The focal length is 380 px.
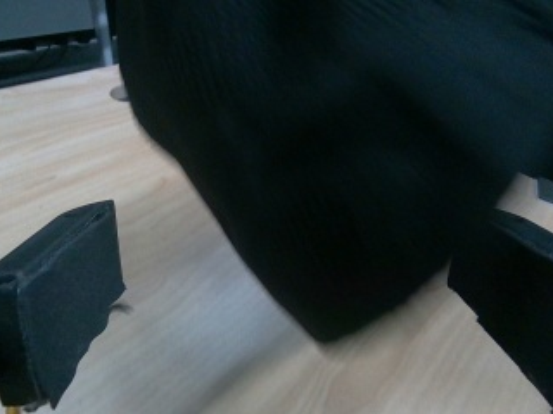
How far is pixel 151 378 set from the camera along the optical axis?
202 millimetres

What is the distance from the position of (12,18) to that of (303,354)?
172.2cm

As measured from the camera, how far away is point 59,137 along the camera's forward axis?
1.173 ft

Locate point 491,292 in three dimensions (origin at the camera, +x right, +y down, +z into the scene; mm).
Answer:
(46, 18, 83)

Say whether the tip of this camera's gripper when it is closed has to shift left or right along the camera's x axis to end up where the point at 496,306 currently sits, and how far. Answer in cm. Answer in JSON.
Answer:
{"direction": "right", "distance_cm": 4.5}

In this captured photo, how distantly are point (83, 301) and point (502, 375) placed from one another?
257mm

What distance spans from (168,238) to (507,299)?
24.0cm

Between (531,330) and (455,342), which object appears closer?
(531,330)

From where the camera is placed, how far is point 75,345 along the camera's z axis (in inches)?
2.87

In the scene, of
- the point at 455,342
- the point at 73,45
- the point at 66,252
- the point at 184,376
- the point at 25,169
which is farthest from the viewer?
the point at 73,45

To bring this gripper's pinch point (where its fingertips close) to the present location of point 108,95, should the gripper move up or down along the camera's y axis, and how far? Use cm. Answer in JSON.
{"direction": "up", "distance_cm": 14.1}

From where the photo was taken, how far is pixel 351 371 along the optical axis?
225mm

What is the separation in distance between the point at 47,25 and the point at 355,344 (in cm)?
176.5

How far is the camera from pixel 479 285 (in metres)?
0.086

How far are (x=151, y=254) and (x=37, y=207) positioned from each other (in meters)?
0.105

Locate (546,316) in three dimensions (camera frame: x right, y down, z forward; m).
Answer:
(0.049, 0.020, 0.071)

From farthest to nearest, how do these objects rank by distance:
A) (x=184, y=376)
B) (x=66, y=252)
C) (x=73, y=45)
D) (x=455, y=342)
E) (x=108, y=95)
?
(x=73, y=45), (x=108, y=95), (x=455, y=342), (x=184, y=376), (x=66, y=252)

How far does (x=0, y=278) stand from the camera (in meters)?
0.060

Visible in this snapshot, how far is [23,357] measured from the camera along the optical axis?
6.1 centimetres

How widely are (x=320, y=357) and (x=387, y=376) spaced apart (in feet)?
0.134

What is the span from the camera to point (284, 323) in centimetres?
24.2

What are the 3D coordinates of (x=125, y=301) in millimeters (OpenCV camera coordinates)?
(-98, 61, 235)

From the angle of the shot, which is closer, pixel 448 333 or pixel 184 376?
pixel 184 376

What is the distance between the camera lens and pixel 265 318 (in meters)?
0.243

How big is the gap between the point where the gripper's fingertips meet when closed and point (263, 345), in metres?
0.138

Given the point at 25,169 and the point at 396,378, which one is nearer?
the point at 396,378

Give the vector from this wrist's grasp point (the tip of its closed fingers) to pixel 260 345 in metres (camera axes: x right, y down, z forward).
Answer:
(-0.012, 0.077, 0.114)
